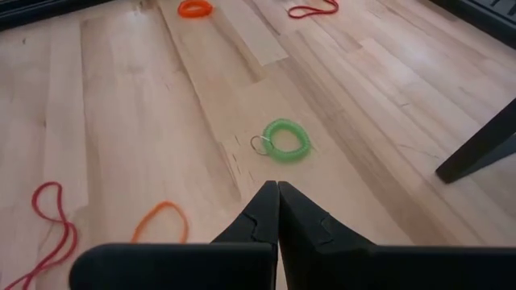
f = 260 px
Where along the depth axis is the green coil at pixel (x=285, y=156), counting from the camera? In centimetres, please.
26.2

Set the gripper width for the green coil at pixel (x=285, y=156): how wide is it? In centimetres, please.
4.7

